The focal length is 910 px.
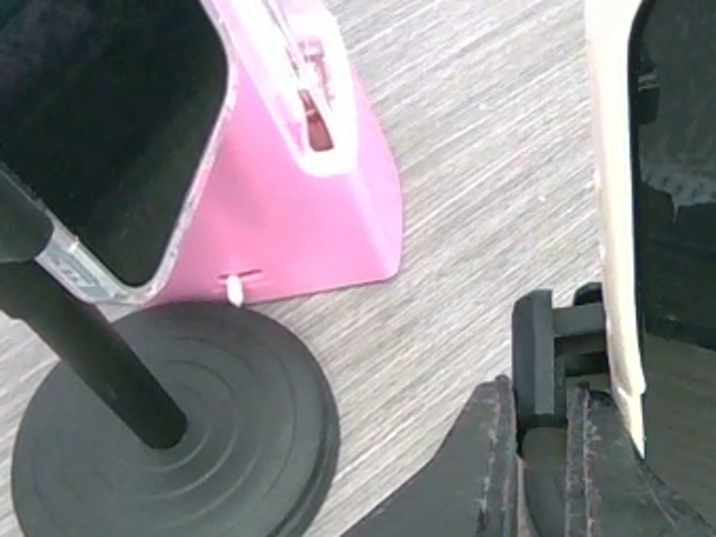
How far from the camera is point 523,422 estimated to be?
0.128 metres

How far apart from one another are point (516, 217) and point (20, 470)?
20.6 centimetres

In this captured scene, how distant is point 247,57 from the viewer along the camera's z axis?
0.292 metres

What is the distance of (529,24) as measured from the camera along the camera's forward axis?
17.28 inches

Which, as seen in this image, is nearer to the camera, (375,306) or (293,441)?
(293,441)

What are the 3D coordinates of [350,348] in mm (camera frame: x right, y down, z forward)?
(-1, 31, 362)

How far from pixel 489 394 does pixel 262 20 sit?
199 mm

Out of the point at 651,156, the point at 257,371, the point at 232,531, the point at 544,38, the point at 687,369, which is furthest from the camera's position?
the point at 544,38

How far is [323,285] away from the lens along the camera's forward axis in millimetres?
373

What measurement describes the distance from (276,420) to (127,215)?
0.499 ft

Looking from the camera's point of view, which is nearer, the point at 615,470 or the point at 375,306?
the point at 615,470

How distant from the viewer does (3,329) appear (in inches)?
15.42

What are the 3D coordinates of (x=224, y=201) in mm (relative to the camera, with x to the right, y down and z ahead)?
(-44, -23, 332)

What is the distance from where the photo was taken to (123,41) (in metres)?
0.194

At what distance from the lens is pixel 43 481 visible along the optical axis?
1.102ft

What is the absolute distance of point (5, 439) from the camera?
14.38 inches

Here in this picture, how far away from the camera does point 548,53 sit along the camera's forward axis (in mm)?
427

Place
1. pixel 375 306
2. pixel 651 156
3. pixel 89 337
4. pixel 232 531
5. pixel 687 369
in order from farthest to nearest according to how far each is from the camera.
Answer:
pixel 375 306
pixel 232 531
pixel 89 337
pixel 687 369
pixel 651 156

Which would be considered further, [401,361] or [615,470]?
[401,361]

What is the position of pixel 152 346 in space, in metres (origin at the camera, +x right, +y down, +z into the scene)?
(-0.073, 0.029, 0.356)

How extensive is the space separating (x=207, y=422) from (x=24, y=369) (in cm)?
8.7

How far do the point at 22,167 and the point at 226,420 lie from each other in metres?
0.181
